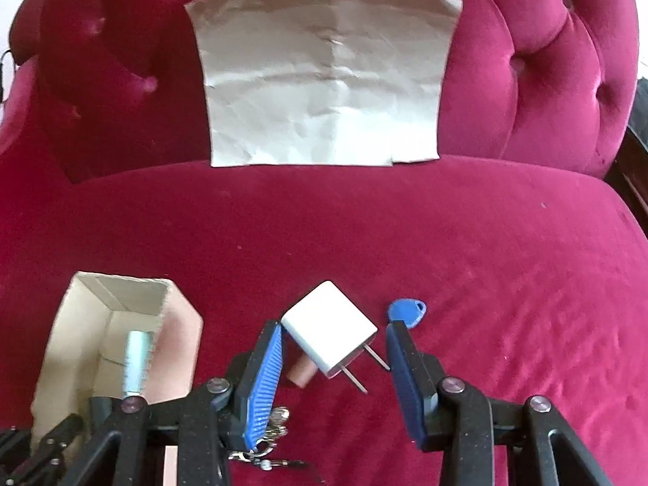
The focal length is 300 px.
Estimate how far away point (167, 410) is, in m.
0.07
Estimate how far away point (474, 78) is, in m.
0.32
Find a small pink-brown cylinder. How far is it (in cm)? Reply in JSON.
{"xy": [300, 372], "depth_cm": 21.1}
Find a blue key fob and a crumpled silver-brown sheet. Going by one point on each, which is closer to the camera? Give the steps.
Blue key fob: pixel (407, 312), depth ~ 24.5 cm
Crumpled silver-brown sheet: pixel (327, 77), depth ~ 32.7 cm
Comparison: 24.5 < 32.7
Closer: blue key fob
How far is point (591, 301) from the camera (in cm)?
23.9
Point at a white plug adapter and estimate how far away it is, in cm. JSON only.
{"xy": [330, 334], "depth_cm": 11.5}
